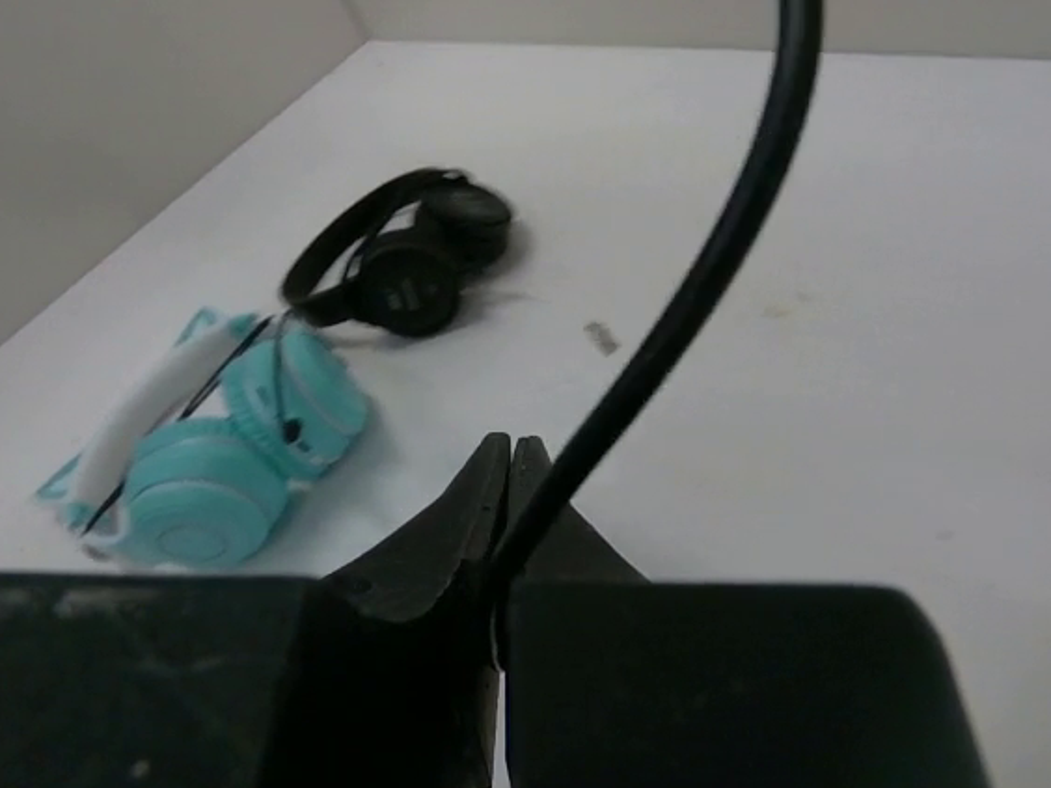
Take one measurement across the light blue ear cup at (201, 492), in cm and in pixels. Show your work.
Physical span ≈ 7.9 cm
Edge pixels: (125, 488), (287, 498)
Span in pixels = √((287 − 125)² + (498 − 488)²) = 162 px
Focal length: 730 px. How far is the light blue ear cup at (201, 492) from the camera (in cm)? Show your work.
Distance from the camera = focal length × physical span ÷ span in pixels = 730 × 7.9 ÷ 162 = 35.6 cm
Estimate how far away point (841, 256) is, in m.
0.414
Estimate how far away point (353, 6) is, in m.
0.842
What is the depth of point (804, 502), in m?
0.326
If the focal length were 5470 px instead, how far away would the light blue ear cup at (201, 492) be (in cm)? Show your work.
Distance from the camera = focal length × physical span ÷ span in pixels = 5470 × 7.9 ÷ 162 = 266.7 cm
